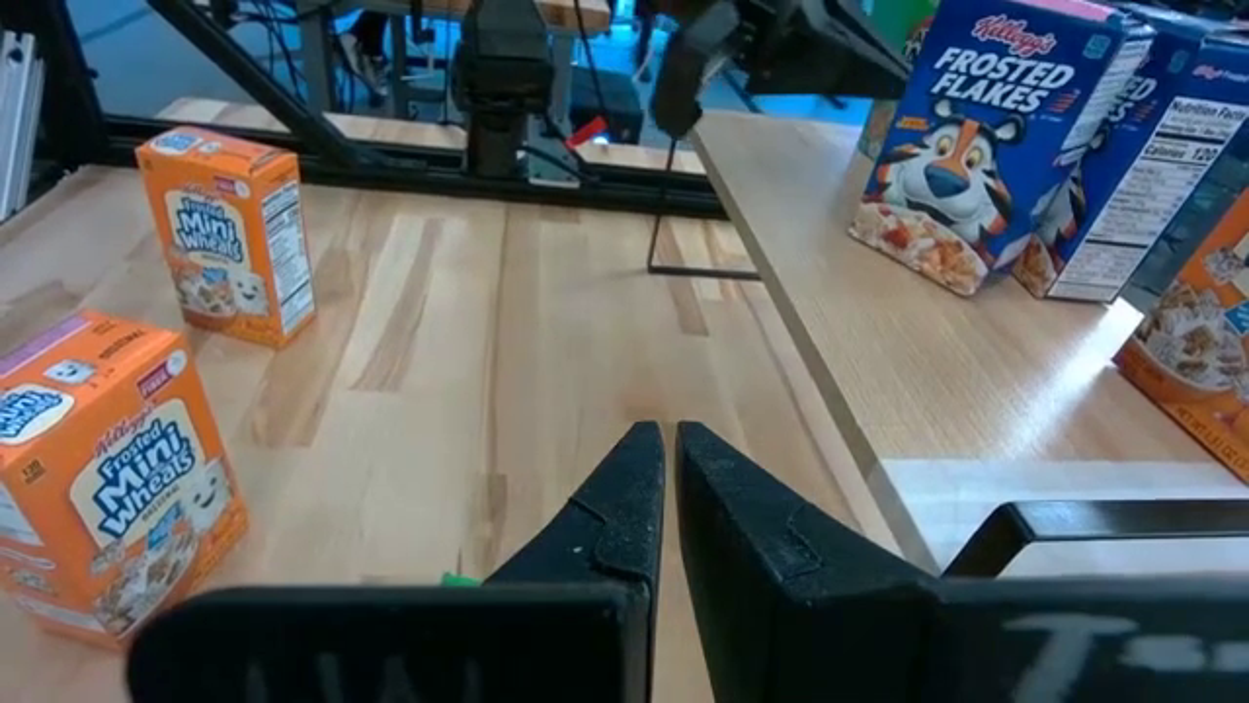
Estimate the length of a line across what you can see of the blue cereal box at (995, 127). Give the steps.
Actual size: about 8.0 cm
Endpoints: (910, 81), (1071, 169)
Size in the image = sqrt((1071 - 910)^2 + (169 - 81)^2) = 183 px
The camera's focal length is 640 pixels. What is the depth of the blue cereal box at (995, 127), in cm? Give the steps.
Depth = focal length * actual size / size in the image = 640 * 8.0 / 183 = 28.0 cm
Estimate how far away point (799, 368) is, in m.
0.49
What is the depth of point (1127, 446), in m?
0.23
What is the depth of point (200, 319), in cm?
41.7
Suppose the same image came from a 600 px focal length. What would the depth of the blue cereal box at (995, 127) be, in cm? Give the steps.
Depth = focal length * actual size / size in the image = 600 * 8.0 / 183 = 26.2 cm
